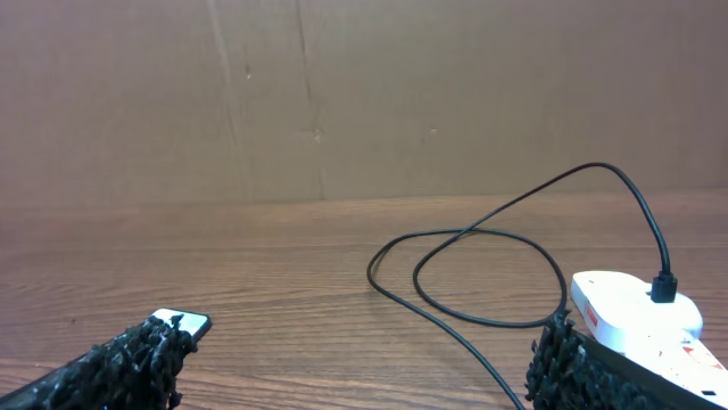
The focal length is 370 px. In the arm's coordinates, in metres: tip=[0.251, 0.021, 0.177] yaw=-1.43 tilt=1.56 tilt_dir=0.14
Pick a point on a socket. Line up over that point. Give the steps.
Socket: at (637, 313)
Where the gripper would land: below the image
Offset right in the image ≈ 0.187 m
Offset up in the image ≈ 0.135 m
Image right, in the arm's axes = (cos(yaw), sin(yaw)) = (cos(-1.43), sin(-1.43)) = (0.140, -0.990)
Image up, in the arm's axes = (-sin(yaw), cos(yaw)) = (0.990, 0.140)
Move = offset right × image right + offset up × image up = 0.187 × (0.140, -0.990) + 0.135 × (0.990, 0.140) = (0.160, -0.166) m
New position = tip + move = (0.251, 0.021) + (0.160, -0.166) = (0.411, -0.145) m
Distance to move = √(0.160² + (-0.166)²) = 0.231 m
Lined up to begin with (within 0.02 m)? 0.231 ≥ 0.02, so no
